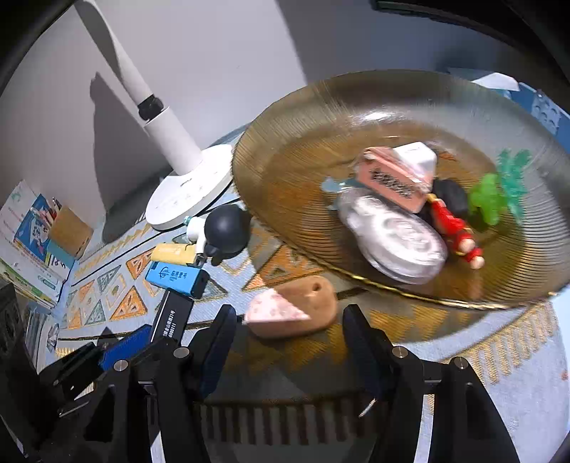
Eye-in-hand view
Checking: how far is point (129, 184) from my camera right now?
=> Estimated at 35.6 centimeters.
I'd like the distance from the camera to point (390, 267).
=> Somewhere near 9.5 centimeters.
Does the camera see point (366, 340) at a greater distance than point (418, 164)? (yes/no)
=> no
Find the distance between point (172, 216) and the camera.
=> Somewhere near 22.7 centimeters.
Compute the norm of the vector from point (269, 162) to point (172, 216).
=> Looks like 13.9 centimeters.
Work out how far point (115, 338) is from the camera's viewpoint.
=> About 17.9 centimeters from the camera.
From where this photo was taken, how far away is point (269, 162)?
=> The depth is 16.2 centimeters.
